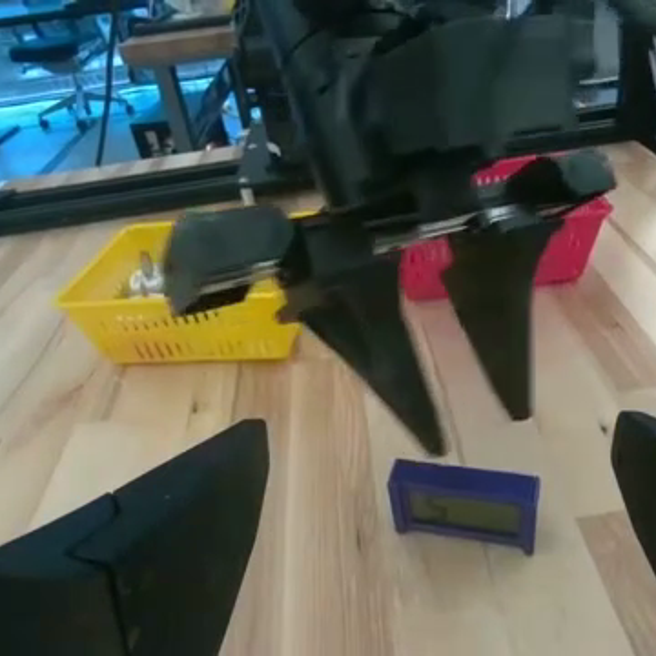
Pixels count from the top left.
Is the yellow basket at 132,328 to the gripper's left or to its right? Answer in a sentence. Relative to the end effector, the yellow basket at 132,328 falls on the left.
Quick check: fingertips to the red basket at 416,274, along the approach axis, how far? Answer in a sentence. Along where the gripper points, the separation between its tips and the red basket at 416,274 is 0.297m.
With 0.5m more along my pointing direction, would I still be short of the yellow basket at 132,328? Write 1 for yes and 0 for no. 0
